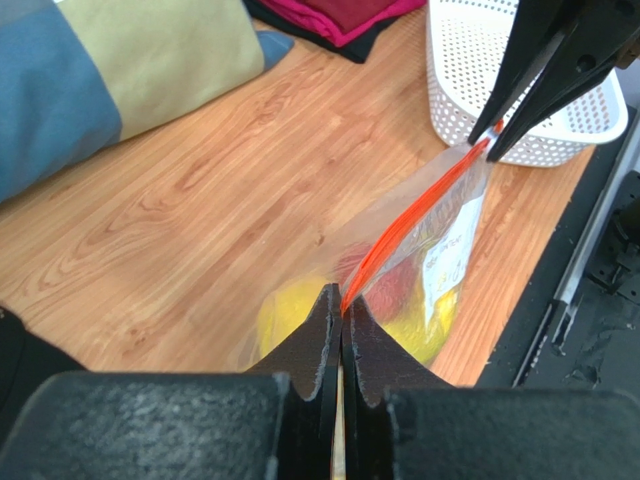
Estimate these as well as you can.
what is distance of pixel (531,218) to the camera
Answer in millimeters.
509 millimeters
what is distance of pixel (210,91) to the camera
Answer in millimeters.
510 millimeters
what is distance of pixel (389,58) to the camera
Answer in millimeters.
615 millimeters
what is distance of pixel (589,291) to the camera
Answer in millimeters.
467 millimeters
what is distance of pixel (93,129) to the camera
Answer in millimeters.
416 millimeters
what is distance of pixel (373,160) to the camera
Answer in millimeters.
521 millimeters
